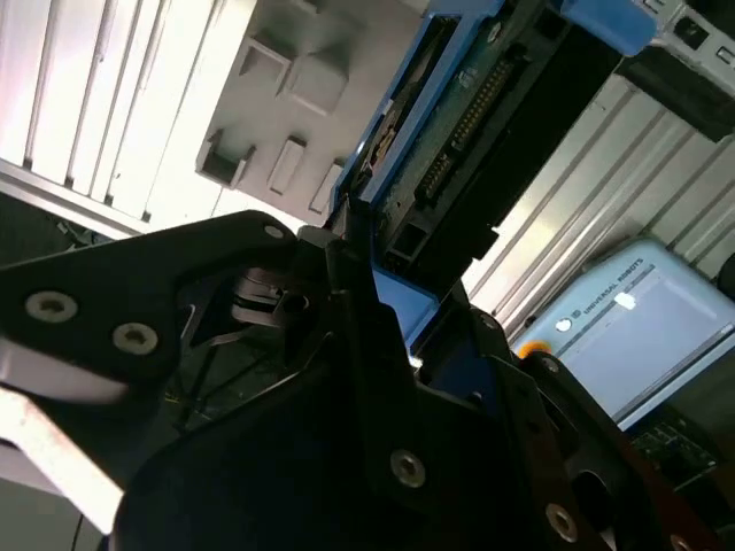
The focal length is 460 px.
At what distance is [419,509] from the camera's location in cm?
6.2

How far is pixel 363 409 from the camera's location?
73 mm

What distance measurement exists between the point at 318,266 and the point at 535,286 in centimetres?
45.9

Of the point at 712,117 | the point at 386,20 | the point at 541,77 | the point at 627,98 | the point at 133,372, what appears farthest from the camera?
the point at 627,98

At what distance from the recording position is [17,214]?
1352 mm

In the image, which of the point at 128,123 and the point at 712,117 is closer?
the point at 712,117

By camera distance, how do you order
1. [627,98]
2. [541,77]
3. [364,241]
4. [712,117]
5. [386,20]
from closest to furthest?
1. [541,77]
2. [364,241]
3. [712,117]
4. [386,20]
5. [627,98]

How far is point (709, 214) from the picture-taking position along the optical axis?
0.485 metres

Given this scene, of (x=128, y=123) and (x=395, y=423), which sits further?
(x=128, y=123)

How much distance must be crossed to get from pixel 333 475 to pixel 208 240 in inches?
2.20

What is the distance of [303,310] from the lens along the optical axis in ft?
0.380

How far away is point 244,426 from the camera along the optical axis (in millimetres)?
69

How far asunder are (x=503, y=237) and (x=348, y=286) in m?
0.421

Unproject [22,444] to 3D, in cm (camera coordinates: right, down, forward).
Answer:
(-5.2, 2.6, 6.8)

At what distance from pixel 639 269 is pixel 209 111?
18.14 inches

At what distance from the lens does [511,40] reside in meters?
0.110

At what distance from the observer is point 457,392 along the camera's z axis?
0.113 m

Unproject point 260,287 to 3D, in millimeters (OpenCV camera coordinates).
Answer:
(-26, 4, 110)

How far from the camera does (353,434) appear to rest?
7.1cm

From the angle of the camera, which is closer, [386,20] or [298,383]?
[298,383]

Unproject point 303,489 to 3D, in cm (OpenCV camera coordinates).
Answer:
(-0.9, 3.1, 6.4)

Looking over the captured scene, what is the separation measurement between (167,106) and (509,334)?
453mm

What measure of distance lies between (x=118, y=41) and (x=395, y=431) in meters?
0.454
